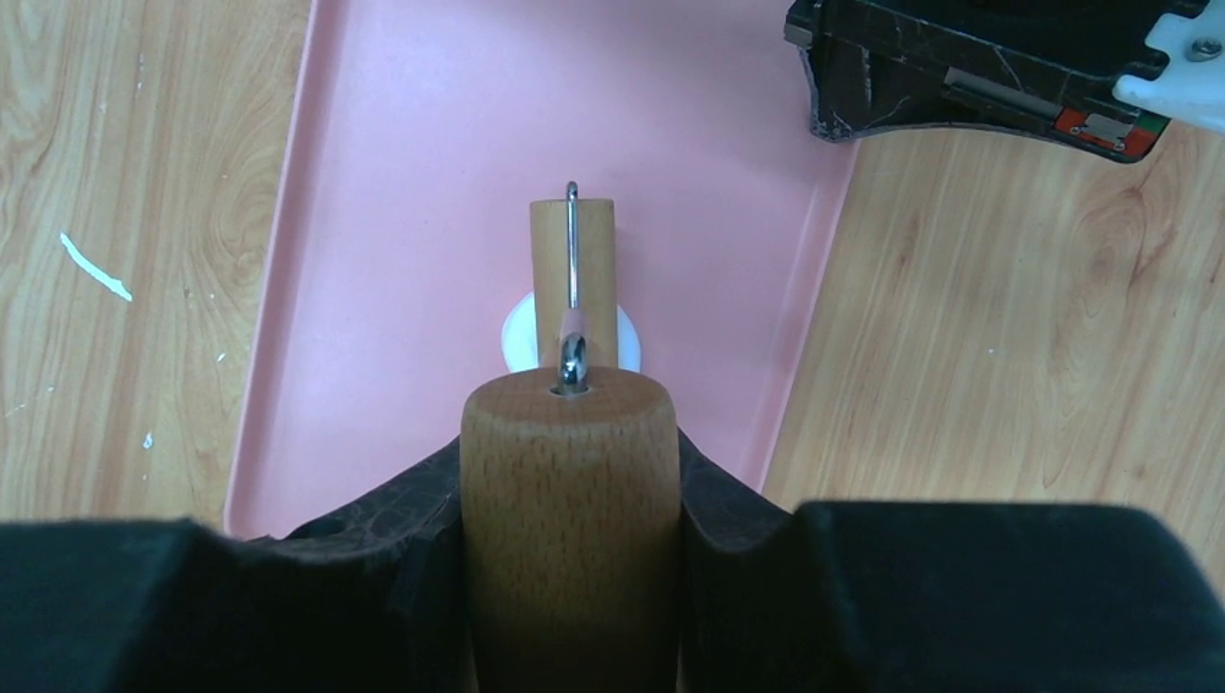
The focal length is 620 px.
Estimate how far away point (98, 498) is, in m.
0.254
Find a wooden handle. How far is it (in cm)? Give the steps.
Pixel: (568, 458)
Opposite edges: (464, 531), (678, 529)
Apparent span = √((678 - 464)² + (531 - 529)²) = 214 px
Physical span ≈ 2.9 cm
Depth = focal length · physical span / apparent span = 620 · 2.9 / 214 = 8.4 cm
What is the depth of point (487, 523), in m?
0.083
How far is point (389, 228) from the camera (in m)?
0.252
